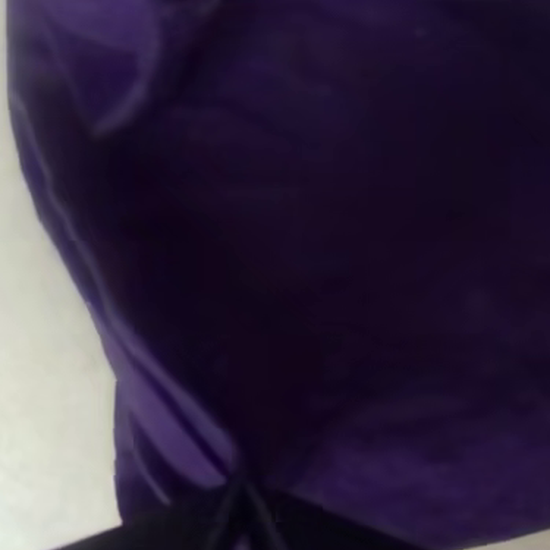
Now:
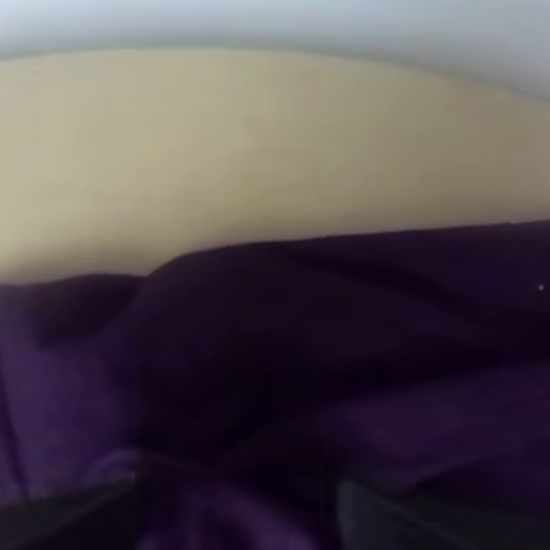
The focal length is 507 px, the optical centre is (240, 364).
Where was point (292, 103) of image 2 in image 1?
out of view
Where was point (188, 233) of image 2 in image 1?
out of view
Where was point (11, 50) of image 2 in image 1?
out of view
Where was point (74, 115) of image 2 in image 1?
out of view
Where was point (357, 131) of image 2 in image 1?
out of view
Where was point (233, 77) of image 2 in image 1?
out of view
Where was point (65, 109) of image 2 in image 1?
out of view
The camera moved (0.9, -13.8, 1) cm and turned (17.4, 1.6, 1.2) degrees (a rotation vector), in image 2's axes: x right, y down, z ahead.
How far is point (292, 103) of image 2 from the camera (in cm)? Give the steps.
In image 1: out of view, so can't triangulate
Estimated depth ≈ 28.9 cm
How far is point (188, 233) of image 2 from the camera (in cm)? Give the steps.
In image 1: out of view, so can't triangulate
Estimated depth ≈ 23.4 cm
